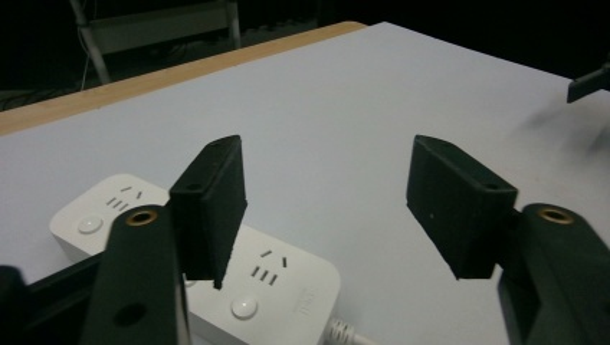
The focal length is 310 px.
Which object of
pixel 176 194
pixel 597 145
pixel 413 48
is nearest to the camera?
pixel 176 194

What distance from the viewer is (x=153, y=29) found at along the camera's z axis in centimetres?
155.5

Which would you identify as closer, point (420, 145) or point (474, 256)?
point (474, 256)

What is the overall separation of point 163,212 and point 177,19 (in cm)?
186.4

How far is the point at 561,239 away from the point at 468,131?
1.219ft

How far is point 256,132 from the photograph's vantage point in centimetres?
36.0

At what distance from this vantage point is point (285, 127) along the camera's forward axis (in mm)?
373

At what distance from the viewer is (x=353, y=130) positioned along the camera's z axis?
0.380 metres

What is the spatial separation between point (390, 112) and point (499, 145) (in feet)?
0.449

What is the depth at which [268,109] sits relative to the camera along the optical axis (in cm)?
40.1

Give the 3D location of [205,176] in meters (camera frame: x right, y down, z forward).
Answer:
(-0.026, 0.001, 0.081)

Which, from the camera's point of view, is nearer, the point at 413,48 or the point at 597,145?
the point at 597,145

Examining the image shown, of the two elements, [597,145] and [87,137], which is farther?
[597,145]

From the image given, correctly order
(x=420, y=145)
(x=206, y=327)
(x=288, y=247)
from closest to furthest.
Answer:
(x=420, y=145)
(x=206, y=327)
(x=288, y=247)

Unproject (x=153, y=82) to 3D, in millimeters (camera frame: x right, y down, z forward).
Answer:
(-219, -130, 451)

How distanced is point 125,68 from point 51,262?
1.855 meters

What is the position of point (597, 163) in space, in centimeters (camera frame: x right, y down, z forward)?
(34.4, -1.0, 36.1)

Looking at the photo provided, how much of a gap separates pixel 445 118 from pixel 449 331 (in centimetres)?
29.0

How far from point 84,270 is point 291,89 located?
0.403 metres

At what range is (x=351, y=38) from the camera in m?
0.646

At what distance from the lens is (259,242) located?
0.696 feet

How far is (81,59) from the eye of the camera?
4.778 ft

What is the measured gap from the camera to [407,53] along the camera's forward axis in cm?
59.2
